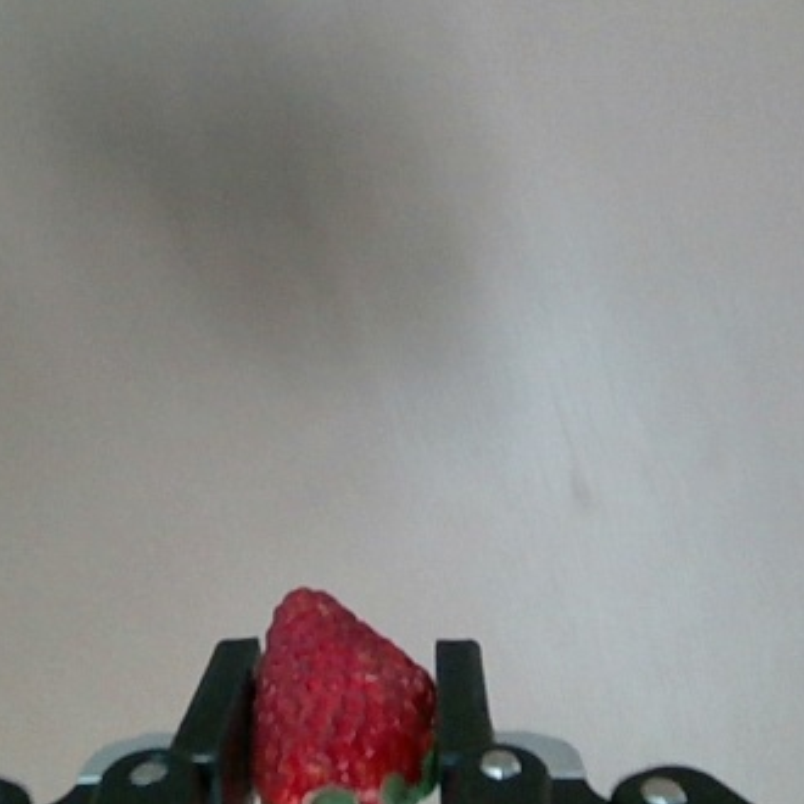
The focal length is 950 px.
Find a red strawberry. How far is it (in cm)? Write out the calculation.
Location: (335, 715)
Opposite edges: (253, 727), (436, 718)
Span in the image = √((436 - 253)² + (727 - 718)²) = 183 px
Physical span ≈ 2.6 cm
Distance from the camera = focal length · physical span / span in the image = 950 · 2.6 / 183 = 13.5 cm
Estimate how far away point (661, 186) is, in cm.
31.3
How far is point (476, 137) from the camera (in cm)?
31.2
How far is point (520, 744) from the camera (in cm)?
13.4
